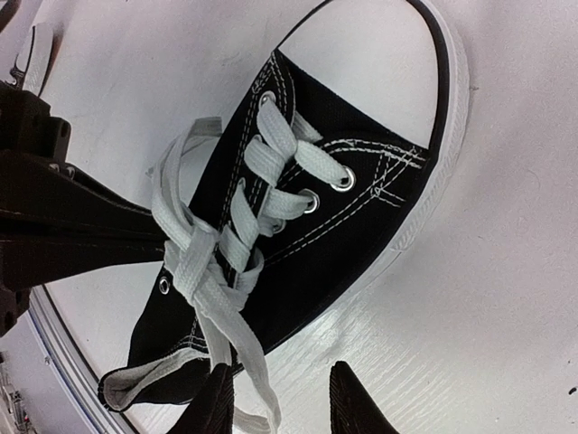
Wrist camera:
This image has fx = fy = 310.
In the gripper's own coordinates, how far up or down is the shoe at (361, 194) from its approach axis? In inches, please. Move 1.9in up.
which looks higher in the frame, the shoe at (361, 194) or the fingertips The shoe at (361, 194) is higher in the frame.
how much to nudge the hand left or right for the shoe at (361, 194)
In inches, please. 1.0in to the right, more or less.
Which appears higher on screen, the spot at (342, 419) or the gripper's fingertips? In the camera image, the gripper's fingertips appear higher than the spot at (342, 419).
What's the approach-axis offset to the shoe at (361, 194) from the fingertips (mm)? 34mm forward.
